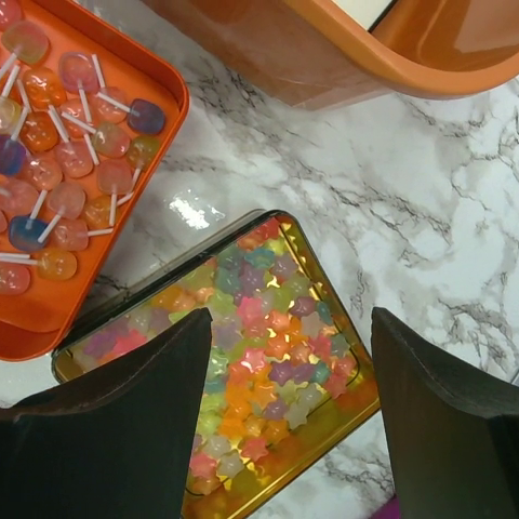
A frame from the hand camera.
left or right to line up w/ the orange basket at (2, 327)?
left

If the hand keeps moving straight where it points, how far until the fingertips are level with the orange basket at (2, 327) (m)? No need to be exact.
roughly 0.05 m

